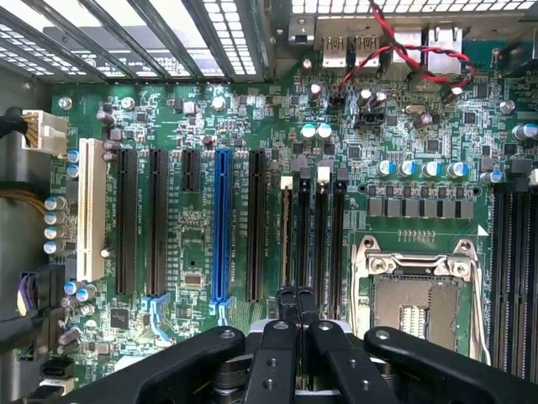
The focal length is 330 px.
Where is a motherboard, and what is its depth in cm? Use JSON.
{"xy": [212, 195], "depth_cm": 20.5}
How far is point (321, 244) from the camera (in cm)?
19.6
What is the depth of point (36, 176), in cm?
20.8
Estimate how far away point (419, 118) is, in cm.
18.6
